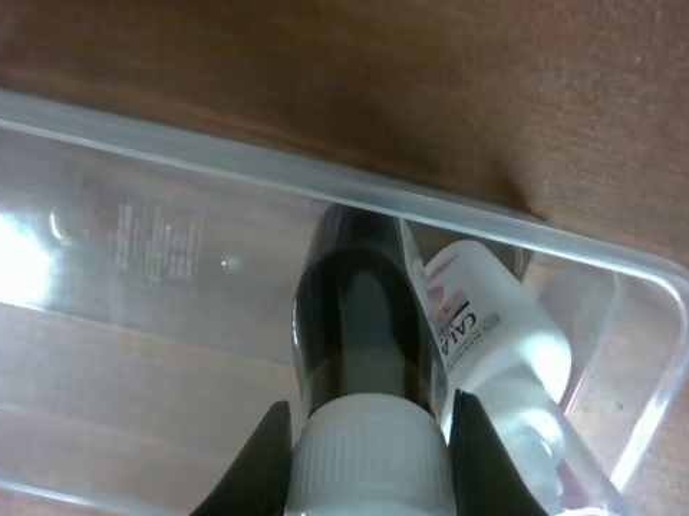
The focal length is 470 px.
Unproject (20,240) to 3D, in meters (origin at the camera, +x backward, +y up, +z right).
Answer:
(-0.244, 0.010, -0.171)

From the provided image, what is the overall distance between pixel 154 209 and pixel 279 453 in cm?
19.5

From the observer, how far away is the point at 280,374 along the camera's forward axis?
10.35 inches

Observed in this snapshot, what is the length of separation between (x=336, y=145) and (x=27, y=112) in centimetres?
15.0

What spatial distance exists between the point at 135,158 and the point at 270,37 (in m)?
0.088

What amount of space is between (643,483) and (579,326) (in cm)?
11.7

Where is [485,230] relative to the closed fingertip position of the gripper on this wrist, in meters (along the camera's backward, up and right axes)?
(-0.130, 0.048, 0.069)

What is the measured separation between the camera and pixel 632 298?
239 millimetres

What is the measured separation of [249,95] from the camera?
0.216 m

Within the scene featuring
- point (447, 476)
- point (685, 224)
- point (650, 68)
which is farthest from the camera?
point (685, 224)

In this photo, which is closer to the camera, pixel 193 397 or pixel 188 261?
pixel 188 261

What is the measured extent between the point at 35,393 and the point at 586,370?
317 mm

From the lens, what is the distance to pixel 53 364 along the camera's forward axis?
0.267m

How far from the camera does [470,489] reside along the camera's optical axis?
0.061m

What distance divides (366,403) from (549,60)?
0.629 ft

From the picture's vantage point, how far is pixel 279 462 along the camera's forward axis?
6.8cm

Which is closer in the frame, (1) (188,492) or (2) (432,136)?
(2) (432,136)

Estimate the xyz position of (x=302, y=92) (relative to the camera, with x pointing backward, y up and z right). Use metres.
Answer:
(-0.215, 0.077, -0.020)

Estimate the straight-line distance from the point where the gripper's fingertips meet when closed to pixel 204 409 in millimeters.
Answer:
203

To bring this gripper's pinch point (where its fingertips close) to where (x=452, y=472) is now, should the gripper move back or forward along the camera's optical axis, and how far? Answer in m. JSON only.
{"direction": "back", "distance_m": 0.028}

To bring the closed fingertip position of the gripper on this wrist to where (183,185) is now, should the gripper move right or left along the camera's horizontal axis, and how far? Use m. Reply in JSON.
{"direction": "left", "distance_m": 0.080}

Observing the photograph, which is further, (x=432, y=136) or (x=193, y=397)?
(x=193, y=397)

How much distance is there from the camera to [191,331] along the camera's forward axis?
0.256 meters

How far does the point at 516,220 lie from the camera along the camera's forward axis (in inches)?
8.93

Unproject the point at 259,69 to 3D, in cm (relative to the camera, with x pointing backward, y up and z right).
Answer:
(-21.2, 8.6, -3.9)

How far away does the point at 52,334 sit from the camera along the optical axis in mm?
261

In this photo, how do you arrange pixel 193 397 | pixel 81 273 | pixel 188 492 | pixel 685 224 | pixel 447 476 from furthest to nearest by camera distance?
pixel 188 492 → pixel 193 397 → pixel 81 273 → pixel 685 224 → pixel 447 476
